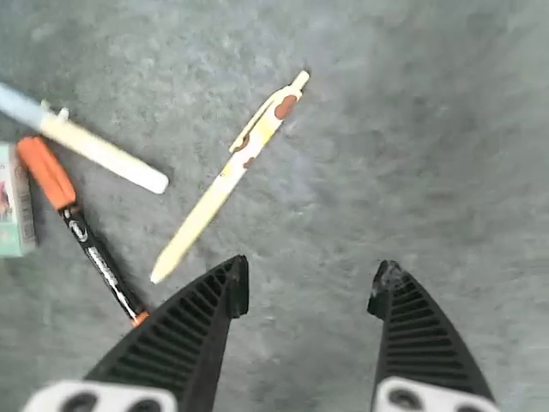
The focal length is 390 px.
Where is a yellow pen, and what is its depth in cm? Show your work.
Pixel: (260, 129)
Endpoints: (150, 279), (303, 70)
Size in pixels = √((303 - 150)² + (279 - 70)²) = 259 px
Actual size ≈ 14.8 cm
Depth = focal length · actual size / size in pixels = 390 · 14.8 / 259 = 22.3 cm
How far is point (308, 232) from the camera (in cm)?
22.7
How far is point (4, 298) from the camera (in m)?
0.23
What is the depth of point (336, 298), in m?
0.23
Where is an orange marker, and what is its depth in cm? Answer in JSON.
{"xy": [45, 167], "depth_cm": 21.3}
